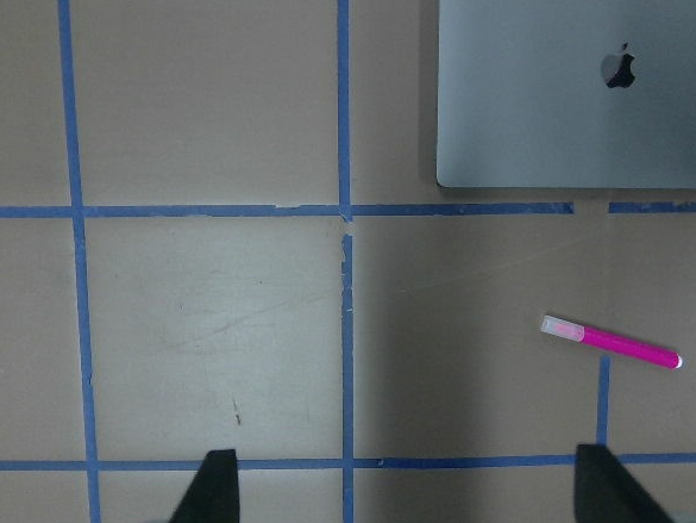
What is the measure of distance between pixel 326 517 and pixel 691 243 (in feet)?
1.397

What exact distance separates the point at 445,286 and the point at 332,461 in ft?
0.647

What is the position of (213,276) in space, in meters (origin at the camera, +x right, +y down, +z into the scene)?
(-0.122, 0.014, 0.503)

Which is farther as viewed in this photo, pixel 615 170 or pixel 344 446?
pixel 344 446

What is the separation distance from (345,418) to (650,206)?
0.339 metres

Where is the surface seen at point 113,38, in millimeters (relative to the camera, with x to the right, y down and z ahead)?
(-202, -192, 480)

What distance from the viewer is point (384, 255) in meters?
0.500

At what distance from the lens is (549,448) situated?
521 mm

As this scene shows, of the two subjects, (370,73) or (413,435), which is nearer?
(370,73)

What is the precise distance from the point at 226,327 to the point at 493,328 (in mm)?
245

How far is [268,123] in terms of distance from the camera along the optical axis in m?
0.487

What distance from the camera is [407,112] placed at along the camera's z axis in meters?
0.485

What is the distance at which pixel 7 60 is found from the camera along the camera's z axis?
1.583 ft

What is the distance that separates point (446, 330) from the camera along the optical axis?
0.508 meters

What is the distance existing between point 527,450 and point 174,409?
335 mm

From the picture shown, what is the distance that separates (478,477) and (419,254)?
222mm

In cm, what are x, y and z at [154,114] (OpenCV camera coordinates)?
(-17.0, -12.8, 48.7)

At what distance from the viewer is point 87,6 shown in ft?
1.563

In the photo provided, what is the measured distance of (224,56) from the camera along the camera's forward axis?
1.576 ft

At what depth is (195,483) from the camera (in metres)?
0.127
